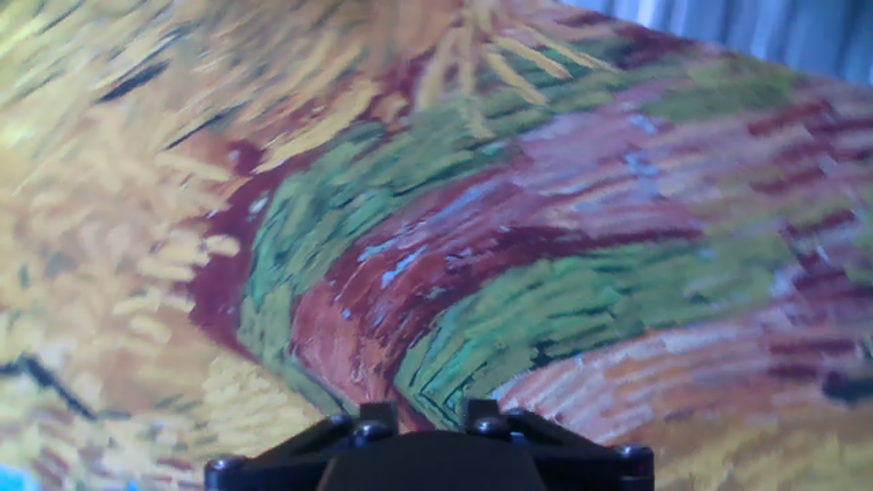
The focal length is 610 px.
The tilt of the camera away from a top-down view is 4 deg.
